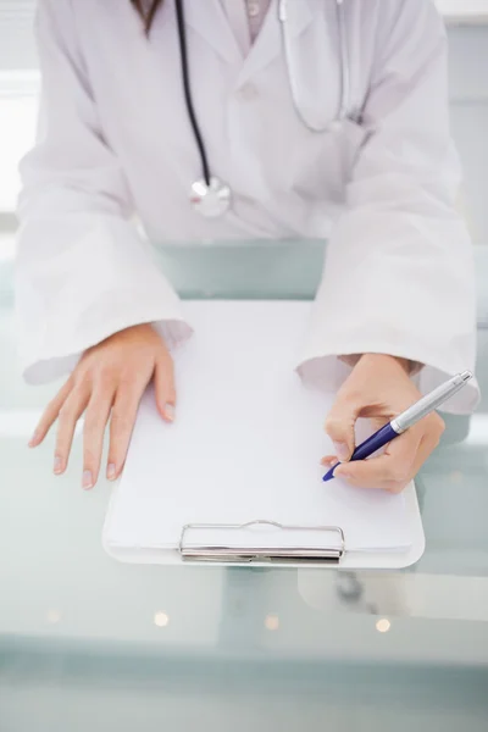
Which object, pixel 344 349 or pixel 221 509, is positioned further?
pixel 344 349

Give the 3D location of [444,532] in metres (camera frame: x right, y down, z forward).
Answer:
(0.16, 0.13, 0.52)

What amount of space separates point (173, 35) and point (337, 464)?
55 cm

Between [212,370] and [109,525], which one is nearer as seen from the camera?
[109,525]

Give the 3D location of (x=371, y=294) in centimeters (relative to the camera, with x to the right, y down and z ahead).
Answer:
(13, -7, 66)

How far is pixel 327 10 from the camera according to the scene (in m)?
0.76

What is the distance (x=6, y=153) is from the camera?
1.40 m

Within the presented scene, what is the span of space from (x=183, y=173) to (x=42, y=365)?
329 mm

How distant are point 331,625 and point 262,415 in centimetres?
19

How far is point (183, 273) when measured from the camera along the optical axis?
2.75 feet

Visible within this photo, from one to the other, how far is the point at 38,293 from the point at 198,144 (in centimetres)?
27

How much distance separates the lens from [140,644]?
455 mm

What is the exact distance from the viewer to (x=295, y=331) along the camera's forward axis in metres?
0.71

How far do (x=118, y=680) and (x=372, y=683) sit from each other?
173 mm

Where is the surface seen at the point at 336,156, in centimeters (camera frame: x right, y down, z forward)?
(12, -28, 85)

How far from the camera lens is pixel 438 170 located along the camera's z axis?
750 mm

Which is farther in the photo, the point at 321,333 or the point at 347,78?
the point at 347,78

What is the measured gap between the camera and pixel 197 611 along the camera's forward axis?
0.47m

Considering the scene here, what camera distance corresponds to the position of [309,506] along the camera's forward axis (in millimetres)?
494

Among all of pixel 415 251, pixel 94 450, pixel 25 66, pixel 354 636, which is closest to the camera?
pixel 354 636

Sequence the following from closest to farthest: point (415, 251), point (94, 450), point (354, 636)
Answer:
1. point (354, 636)
2. point (94, 450)
3. point (415, 251)

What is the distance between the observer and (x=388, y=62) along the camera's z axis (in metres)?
0.77

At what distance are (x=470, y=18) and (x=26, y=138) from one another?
916mm
